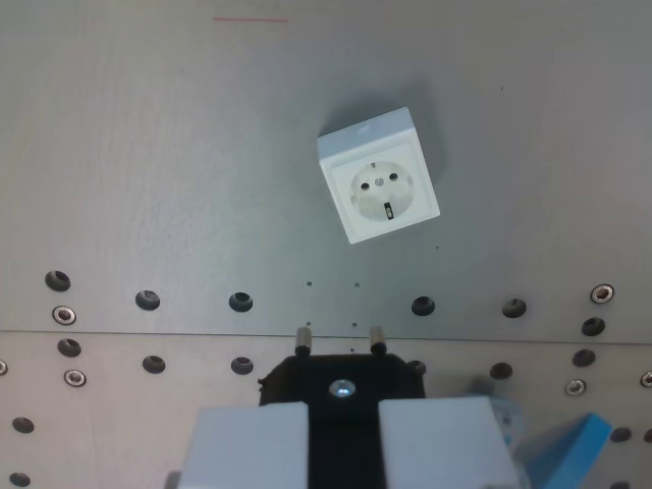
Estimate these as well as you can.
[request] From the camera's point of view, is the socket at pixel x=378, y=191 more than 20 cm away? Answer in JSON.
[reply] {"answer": true}
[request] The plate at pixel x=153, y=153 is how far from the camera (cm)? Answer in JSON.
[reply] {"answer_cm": 41.5}
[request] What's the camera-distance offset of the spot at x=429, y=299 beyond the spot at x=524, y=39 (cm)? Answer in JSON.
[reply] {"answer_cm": 8.6}
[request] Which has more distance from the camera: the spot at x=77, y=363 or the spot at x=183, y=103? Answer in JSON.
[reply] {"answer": "spot at x=77, y=363"}
